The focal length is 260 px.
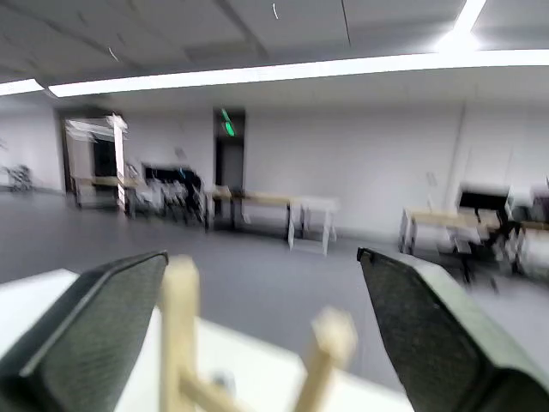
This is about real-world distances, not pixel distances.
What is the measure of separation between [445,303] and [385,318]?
0.078 ft

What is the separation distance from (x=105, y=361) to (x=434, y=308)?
3.15 inches

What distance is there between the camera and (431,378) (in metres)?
0.061

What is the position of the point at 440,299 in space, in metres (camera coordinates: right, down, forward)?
(0.039, 0.017, 0.061)

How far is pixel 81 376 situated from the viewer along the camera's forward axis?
0.056 m

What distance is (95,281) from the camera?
64mm

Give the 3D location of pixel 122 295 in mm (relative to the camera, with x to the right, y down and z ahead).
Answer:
(-41, 19, 71)

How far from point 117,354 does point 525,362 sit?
0.090 metres

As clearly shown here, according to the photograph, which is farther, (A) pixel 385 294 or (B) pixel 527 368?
(A) pixel 385 294

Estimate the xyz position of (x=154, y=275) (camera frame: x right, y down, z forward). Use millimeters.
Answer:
(-41, 18, 91)

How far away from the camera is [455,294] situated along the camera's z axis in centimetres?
6.2

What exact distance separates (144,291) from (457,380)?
3.37 inches

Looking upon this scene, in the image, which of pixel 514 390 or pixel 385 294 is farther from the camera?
pixel 385 294

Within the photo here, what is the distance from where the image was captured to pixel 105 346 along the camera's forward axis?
0.209 ft

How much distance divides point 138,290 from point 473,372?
3.37 inches

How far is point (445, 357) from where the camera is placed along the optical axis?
0.190ft

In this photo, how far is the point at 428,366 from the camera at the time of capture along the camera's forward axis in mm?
62

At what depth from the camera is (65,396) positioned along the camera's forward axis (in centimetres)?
5.0

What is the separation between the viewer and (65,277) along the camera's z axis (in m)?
0.611
